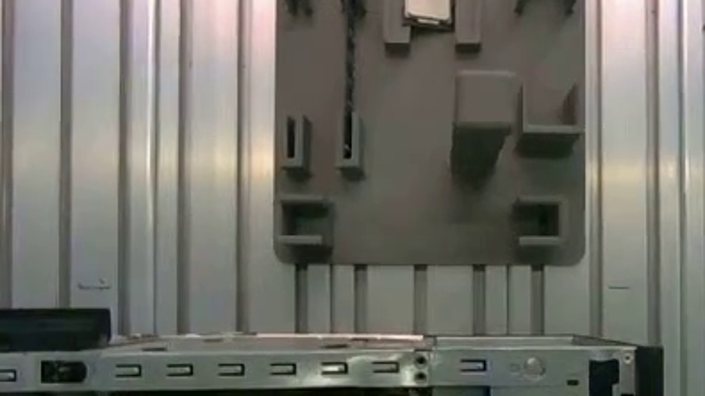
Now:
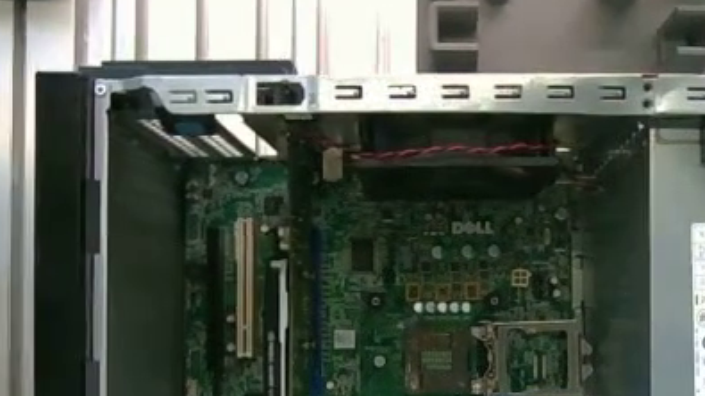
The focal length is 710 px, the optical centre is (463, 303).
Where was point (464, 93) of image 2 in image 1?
[240, 371]
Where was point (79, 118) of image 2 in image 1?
out of view
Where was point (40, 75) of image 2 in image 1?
out of view
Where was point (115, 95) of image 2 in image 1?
out of view
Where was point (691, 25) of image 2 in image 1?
[541, 208]
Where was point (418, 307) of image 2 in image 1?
out of view
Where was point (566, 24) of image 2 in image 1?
[422, 199]
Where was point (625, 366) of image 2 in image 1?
out of view
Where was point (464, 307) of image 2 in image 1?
out of view
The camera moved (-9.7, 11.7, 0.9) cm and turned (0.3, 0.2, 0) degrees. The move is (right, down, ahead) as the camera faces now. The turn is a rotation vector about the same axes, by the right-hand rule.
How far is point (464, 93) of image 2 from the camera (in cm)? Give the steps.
Match in image 1: (240, 371)
Lens distortion: small
With the camera's turn undone = (240, 371) rotated by (-0.3, -0.2, 0) degrees = (237, 375)
Parallax in y = 375 - 93 = 282 px
Pixels from centre = 375 - 303 = 72 px
Depth = (focal length * move down - pixels from centre * move ahead) / parallax = (710 * 11.7 - 72 * 0.9) / 282 = (8307 - 64.8) / 282 = 8242.2 / 282 = 29.2 cm
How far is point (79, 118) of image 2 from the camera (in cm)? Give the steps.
Match in image 1: out of view, so can't triangulate
Depth: about 28.8 cm
